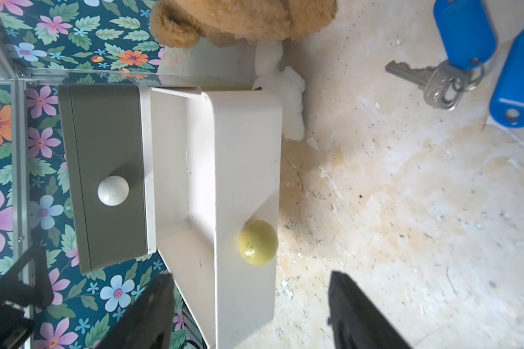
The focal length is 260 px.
Report the distance the white knob at pixel [112, 191] lies ahead of the fingertips along the gripper's heading. Report lengths in inches. Tell me briefly.
The white knob at pixel [112, 191]: 6.0 inches.
Which way, and how far, should the hand shift sideways to be centered on the white knob at pixel [112, 191]? Report lengths in inches. Tell me briefly.
Probably 5.4 inches to the left.
How much approach distance remains between the fingertips and the yellow knob at pixel [256, 243]? Report lengths in inches. Tell me briefly.
2.7 inches forward.
What lateral offset do the fingertips have to make up to be aligned with the yellow knob at pixel [256, 243]? Report lengths in inches. Reply in plain English.
0.3 inches to the right to line up with the yellow knob at pixel [256, 243].
